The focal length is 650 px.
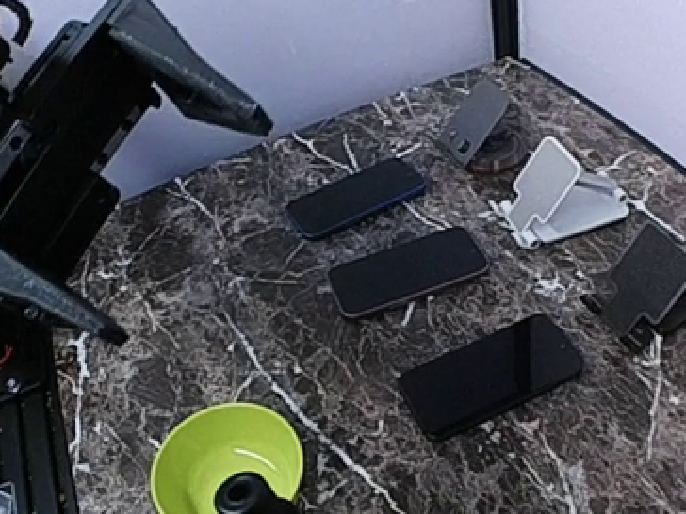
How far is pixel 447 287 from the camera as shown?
0.596 meters

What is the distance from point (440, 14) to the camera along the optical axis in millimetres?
889

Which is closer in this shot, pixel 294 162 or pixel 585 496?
pixel 585 496

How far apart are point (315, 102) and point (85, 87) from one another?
66.6 cm

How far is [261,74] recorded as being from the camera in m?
0.831

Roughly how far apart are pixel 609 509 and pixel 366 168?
0.460m

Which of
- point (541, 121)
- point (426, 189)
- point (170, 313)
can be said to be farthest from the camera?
point (541, 121)

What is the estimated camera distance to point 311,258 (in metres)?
0.653

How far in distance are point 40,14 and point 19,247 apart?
0.534m

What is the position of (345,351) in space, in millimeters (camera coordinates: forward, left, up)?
(561, -3, -82)

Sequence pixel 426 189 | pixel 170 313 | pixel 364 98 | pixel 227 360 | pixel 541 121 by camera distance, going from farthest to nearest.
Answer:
pixel 364 98, pixel 541 121, pixel 426 189, pixel 170 313, pixel 227 360

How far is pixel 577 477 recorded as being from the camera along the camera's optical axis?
439 millimetres

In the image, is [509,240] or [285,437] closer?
[285,437]

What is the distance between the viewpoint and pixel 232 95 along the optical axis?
0.228m

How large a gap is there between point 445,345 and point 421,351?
0.072 feet

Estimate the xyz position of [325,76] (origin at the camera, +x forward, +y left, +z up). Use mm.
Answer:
(874, 22, 251)

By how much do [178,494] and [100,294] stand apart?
0.959 feet

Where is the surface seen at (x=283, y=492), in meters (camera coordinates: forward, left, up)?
(0.437, 0.041, -0.167)

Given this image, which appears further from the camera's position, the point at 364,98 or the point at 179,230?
the point at 364,98

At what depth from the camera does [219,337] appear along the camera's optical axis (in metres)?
0.592

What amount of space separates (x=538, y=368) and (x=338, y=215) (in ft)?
0.910

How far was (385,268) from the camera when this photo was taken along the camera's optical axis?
0.620m

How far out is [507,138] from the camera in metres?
0.759
